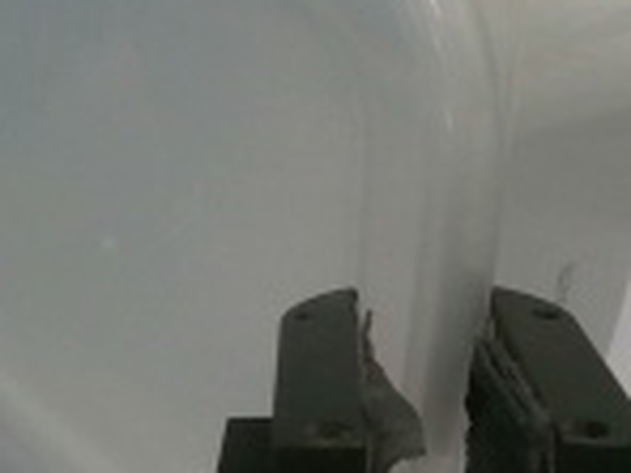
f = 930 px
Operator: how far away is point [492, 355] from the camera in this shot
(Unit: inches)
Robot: Approx. 3.7 inches.
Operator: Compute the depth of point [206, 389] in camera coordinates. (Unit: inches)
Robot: Approx. 6.2 inches.
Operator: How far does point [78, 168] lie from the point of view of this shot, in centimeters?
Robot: Approx. 16.6 centimeters.
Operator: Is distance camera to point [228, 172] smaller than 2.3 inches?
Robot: No.
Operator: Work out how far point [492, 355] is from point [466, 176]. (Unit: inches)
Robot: Approx. 0.7 inches.
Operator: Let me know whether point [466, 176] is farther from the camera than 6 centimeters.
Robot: Yes.
